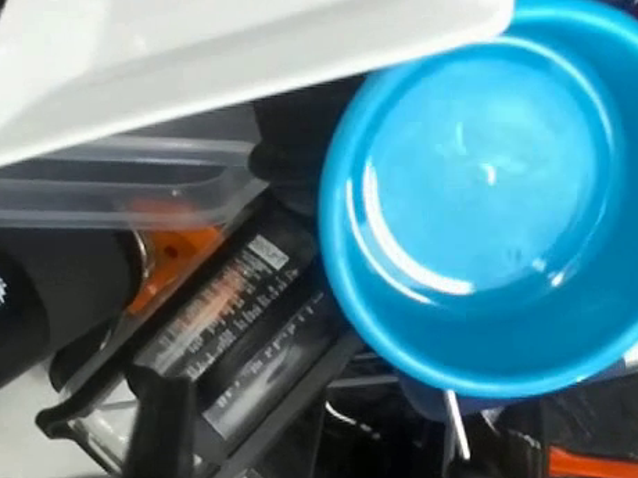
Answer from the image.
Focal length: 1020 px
Input: Is the camera closer to the spot at column 415, row 126 than to the spot at column 171, row 424? Reply YES or NO.
Output: NO.
Input: How far is the spot at column 545, row 362 from where the picture was taken? [mm]
Output: 321 millimeters.
Input: Which is more close to camera, the spot at column 75, row 258 or the spot at column 580, row 165?
Output: The spot at column 580, row 165.
Input: what is distance of the spot at column 574, row 327 to the camera
[mm]
Output: 325 millimeters.
Input: What's the range from the camera to the spot at column 225, row 291? [mm]
Output: 478 millimeters.
